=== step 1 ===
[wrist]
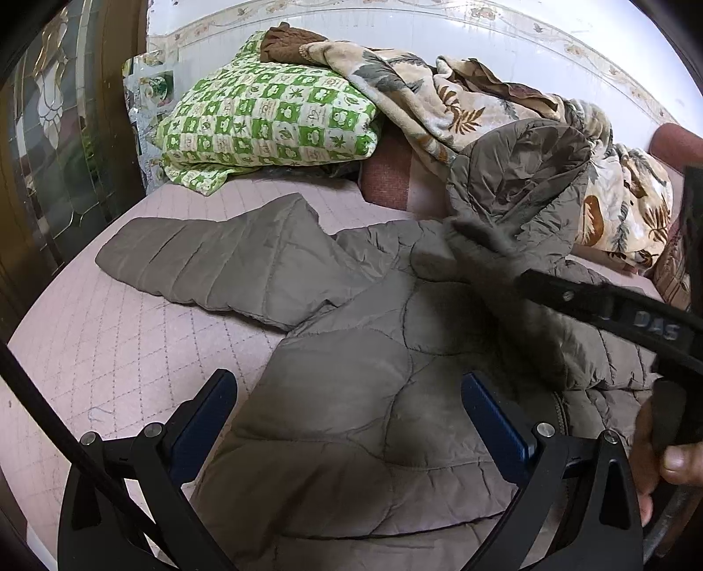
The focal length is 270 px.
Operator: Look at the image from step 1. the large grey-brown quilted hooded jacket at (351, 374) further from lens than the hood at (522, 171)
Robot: No.
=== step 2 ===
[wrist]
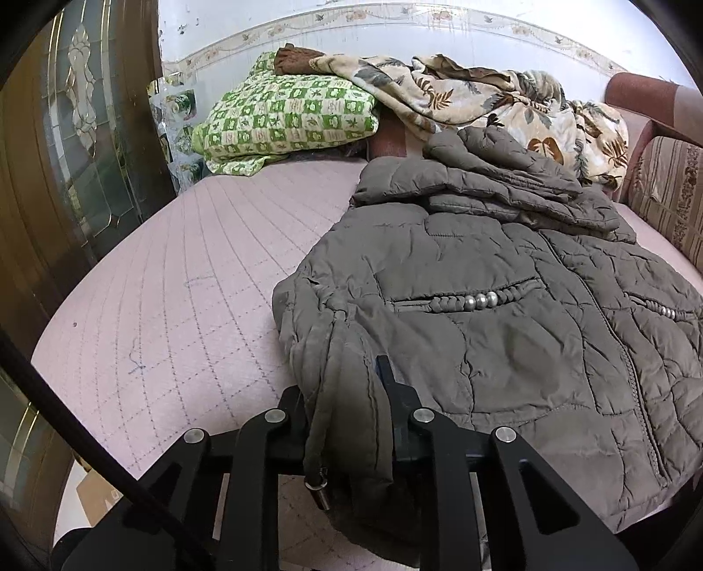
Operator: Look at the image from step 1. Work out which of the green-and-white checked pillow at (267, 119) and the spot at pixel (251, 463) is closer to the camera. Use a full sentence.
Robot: Out of the green-and-white checked pillow at (267, 119) and the spot at pixel (251, 463), closest to the camera is the spot at pixel (251, 463).
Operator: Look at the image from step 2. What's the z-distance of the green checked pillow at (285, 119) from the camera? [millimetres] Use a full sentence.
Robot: Measured from the camera, the green checked pillow at (285, 119) is 532 millimetres away.
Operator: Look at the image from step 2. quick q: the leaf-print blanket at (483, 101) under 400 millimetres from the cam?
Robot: No.
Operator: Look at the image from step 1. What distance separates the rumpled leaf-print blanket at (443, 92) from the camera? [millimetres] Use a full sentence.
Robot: The rumpled leaf-print blanket at (443, 92) is at a depth of 388 millimetres.
